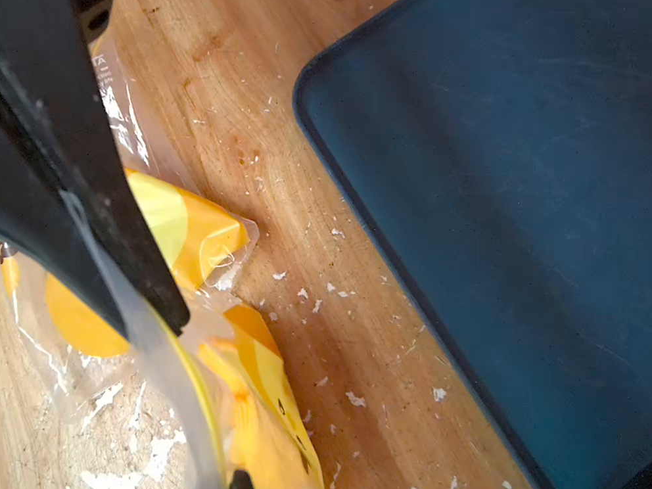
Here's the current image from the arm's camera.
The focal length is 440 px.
- How far from the spot at pixel (416, 330) is the spot at pixel (608, 156)? In cm, please. Roughly is fine.
- Estimated: 14 centimetres.
- Report the depth value at the spot at pixel (321, 167). In cm, please. Roughly is fine.
- 30 centimetres from the camera.
- Checking: how far is the spot at pixel (608, 156) from my camera right now? In cm, please. Roughly is fine.
- 30 centimetres, roughly.
- i need the depth for the spot at pixel (416, 330)
In cm, please. Roughly is fine.
- About 28 centimetres.
- Has the spot at pixel (517, 38) got more than 20 centimetres of space between it and the camera? (yes/no)
- yes
- Guess how far the spot at pixel (90, 248) is from the lens. In cm, please. Roughly is fine.
- I'd estimate 8 centimetres.
- What depth would a depth sensor at the camera report for the spot at pixel (33, 470)? In cm, please. Roughly is fine.
- Its depth is about 25 centimetres.
- For this image, determine the depth of the spot at pixel (339, 471). In cm, please. Roughly is fine.
- 26 centimetres or so.
